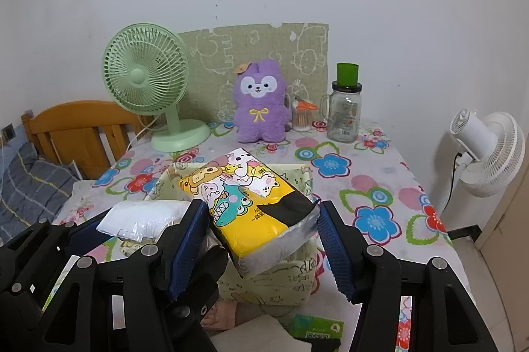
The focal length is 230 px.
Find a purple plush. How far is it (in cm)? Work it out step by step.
Location: (261, 101)
Endpoints: (235, 101), (285, 100)
Apparent span = √((285 - 235)² + (101 - 100)²) = 50 px
Physical span ≈ 12.4 cm
Distance from the camera = focal length × physical span / apparent span = 230 × 12.4 / 50 = 57.0 cm
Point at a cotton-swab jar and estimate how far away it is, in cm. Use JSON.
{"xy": [301, 114], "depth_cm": 57.9}
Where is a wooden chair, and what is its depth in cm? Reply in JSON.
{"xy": [75, 133], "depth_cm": 75.4}
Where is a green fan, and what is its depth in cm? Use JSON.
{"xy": [150, 84], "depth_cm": 43.4}
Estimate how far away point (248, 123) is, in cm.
54.8
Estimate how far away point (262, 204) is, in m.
0.105
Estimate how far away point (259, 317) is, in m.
0.197
